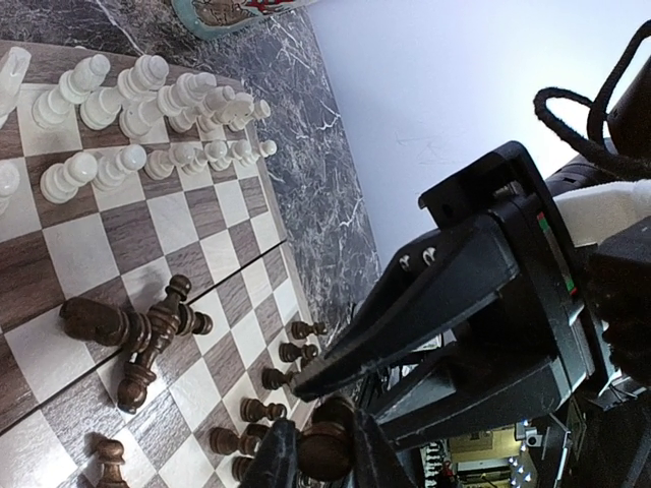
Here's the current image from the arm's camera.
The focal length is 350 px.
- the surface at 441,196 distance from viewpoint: 126 mm
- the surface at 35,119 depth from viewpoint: 103 mm
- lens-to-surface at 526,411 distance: 90 mm
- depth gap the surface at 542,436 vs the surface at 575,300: 621 mm
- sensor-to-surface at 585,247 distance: 96 mm
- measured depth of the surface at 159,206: 168 mm
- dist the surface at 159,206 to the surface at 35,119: 79 mm
